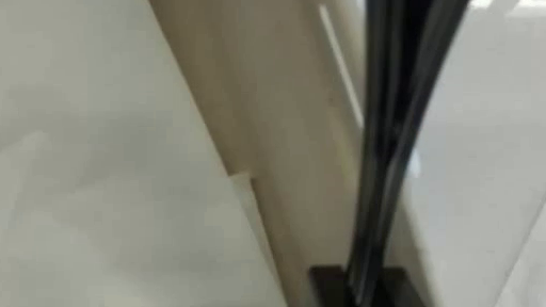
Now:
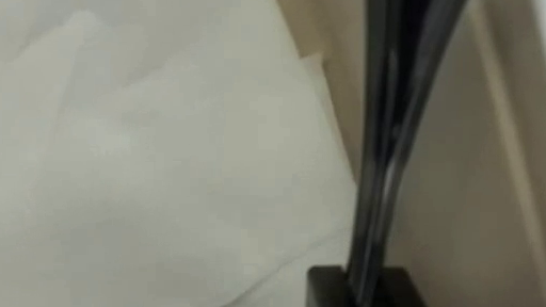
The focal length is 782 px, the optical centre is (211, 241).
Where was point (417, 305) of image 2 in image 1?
on the gripper
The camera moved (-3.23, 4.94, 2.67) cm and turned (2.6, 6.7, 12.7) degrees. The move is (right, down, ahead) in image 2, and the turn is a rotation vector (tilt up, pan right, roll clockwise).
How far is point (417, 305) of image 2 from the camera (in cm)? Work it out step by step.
Match in image 1: it moves with the camera, so can't triangulate
Estimated depth ~ 14.8 cm
